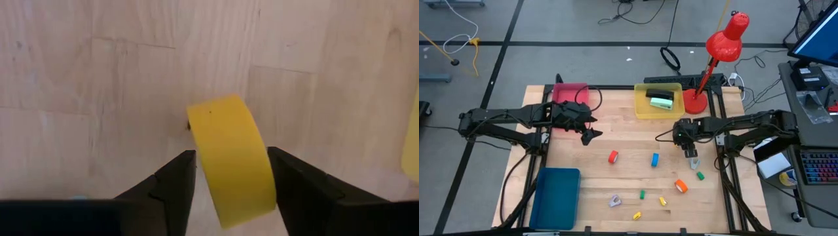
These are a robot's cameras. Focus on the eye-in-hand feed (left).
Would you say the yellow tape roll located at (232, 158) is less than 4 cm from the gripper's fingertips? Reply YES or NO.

YES

